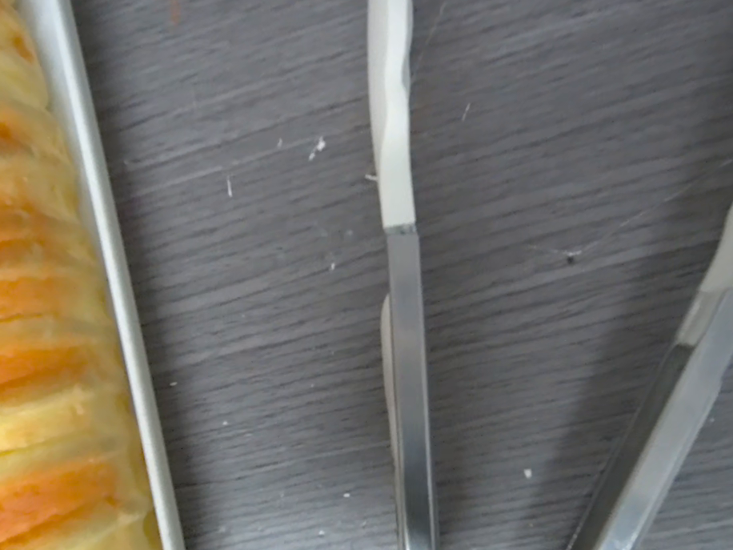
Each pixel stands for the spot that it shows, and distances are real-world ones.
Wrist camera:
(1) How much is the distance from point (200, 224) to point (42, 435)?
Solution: 6.3 cm
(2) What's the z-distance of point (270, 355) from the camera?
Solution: 14.3 cm
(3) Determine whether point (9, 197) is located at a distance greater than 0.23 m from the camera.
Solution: no
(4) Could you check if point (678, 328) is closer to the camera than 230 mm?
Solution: yes
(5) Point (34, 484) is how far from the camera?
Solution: 11.6 cm
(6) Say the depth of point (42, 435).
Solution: 11.9 cm
